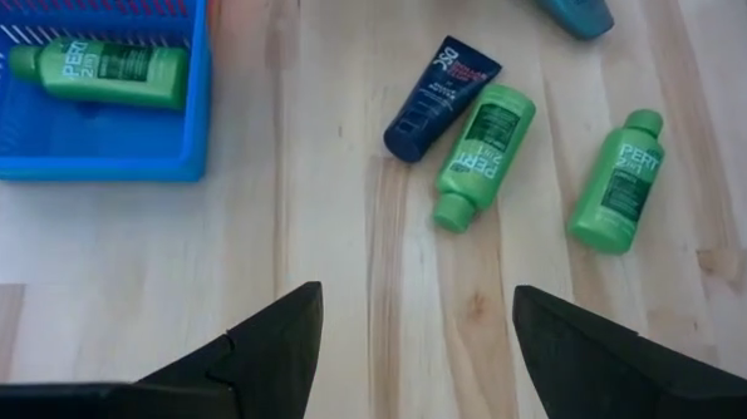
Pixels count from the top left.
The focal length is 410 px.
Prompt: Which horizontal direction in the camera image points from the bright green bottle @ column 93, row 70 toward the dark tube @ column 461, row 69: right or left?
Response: Right.

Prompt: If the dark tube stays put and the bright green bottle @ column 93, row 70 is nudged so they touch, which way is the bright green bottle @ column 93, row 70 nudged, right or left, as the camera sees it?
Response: Right.

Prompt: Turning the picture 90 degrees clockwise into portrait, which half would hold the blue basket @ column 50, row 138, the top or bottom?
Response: Top.

